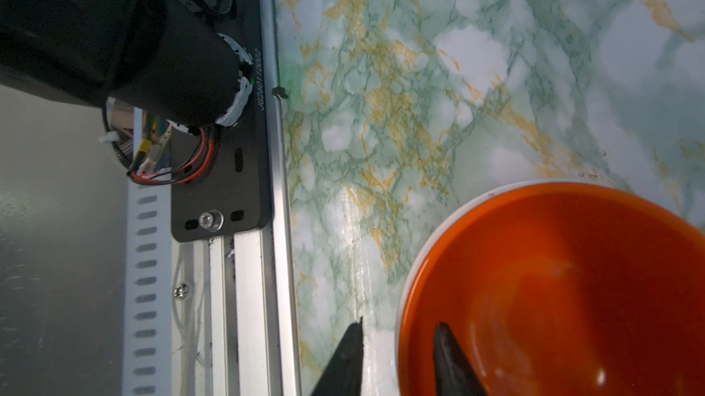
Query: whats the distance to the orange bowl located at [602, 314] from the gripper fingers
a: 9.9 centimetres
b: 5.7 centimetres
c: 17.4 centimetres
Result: a: 9.9 centimetres
